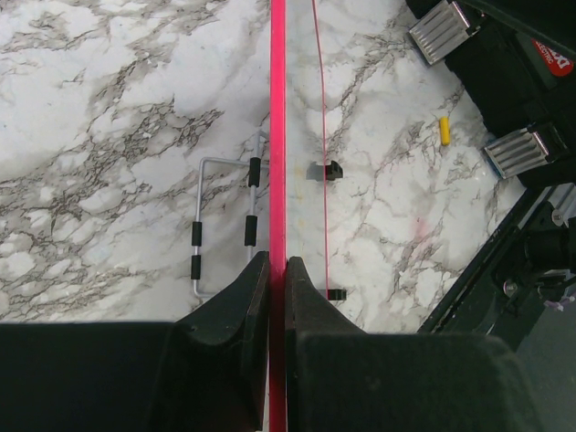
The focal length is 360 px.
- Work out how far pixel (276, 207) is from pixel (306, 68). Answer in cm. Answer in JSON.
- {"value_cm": 39.5}
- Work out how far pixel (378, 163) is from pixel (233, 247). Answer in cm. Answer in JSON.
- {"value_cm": 23.5}
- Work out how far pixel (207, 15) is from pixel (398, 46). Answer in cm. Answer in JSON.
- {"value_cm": 29.1}
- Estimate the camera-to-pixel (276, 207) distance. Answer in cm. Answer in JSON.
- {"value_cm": 13.1}
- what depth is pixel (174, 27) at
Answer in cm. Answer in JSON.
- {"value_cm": 41.8}
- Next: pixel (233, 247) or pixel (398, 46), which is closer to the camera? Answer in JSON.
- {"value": "pixel (233, 247)"}
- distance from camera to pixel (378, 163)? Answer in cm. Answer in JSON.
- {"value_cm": 49.6}
